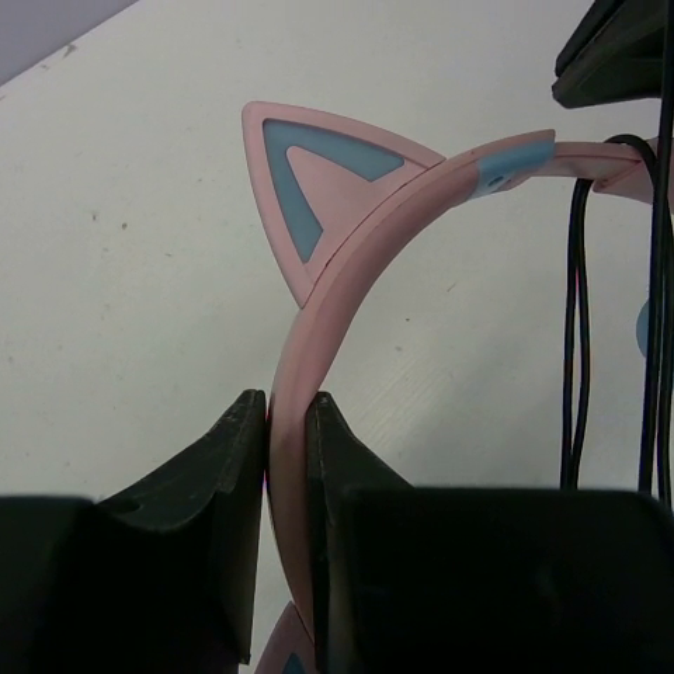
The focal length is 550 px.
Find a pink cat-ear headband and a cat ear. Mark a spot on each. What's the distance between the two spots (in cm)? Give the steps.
Pink cat-ear headband: at (346, 190), depth ≈ 13.2 cm
Cat ear: at (323, 169), depth ≈ 13.2 cm
Gap in the image plane ≈ 0.7 cm
Depth gap = 13.2 − 13.2 = 0.0 cm
Total distance = √(gap in the image plane² + depth gap²) = √(0.7² + 0.0²) = 0.7 cm
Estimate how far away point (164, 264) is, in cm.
40.9
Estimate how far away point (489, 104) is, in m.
0.464
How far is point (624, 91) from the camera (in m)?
0.167
